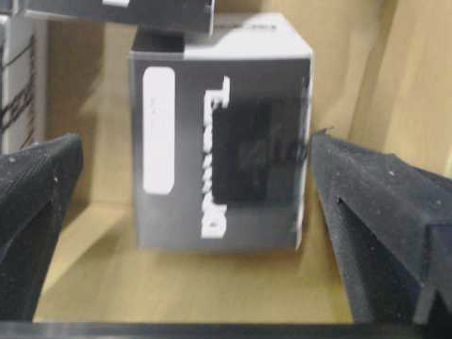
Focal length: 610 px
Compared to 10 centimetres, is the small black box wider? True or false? false
